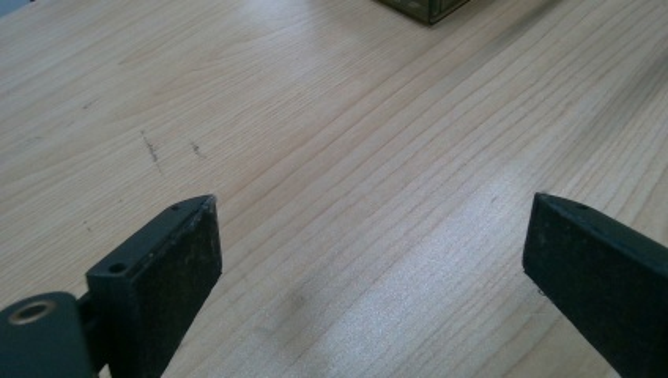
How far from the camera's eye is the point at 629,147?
0.135m

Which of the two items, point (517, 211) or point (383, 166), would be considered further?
point (383, 166)

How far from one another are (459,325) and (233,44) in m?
0.208

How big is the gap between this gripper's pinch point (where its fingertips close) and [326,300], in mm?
39

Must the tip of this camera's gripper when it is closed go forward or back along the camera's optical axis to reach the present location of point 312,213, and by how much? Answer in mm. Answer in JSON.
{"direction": "forward", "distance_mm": 34}

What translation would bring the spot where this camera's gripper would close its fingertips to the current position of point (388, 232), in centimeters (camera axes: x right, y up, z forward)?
(1.1, -1.1, 2.3)

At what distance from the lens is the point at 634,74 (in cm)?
15.3

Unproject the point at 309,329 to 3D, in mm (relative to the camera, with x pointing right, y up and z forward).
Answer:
(-8, -51, 121)

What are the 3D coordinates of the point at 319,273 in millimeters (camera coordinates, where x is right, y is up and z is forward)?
(-5, -33, 132)

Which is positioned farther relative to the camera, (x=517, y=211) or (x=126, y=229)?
(x=126, y=229)

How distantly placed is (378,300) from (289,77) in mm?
133

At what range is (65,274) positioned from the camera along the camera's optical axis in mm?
153

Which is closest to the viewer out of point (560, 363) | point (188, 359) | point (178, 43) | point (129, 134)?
point (560, 363)

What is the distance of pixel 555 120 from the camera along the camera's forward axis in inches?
5.83

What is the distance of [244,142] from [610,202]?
6.26 inches

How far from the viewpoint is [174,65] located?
22.4cm

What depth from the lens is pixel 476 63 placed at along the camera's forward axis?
0.573 feet

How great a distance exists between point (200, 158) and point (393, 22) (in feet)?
0.451

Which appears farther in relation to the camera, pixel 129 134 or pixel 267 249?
pixel 129 134

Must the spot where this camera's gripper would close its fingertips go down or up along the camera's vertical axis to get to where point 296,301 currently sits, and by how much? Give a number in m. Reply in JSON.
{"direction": "down", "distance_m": 0.036}

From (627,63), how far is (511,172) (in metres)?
0.084

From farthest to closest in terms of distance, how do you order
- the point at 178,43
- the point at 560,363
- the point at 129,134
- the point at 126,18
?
the point at 126,18 → the point at 178,43 → the point at 129,134 → the point at 560,363

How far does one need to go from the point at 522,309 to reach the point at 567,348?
16mm

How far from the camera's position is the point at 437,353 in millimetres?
110

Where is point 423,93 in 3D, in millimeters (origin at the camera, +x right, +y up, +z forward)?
(45, 47, 170)

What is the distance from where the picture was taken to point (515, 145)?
5.71 inches

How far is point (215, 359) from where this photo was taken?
12.2cm
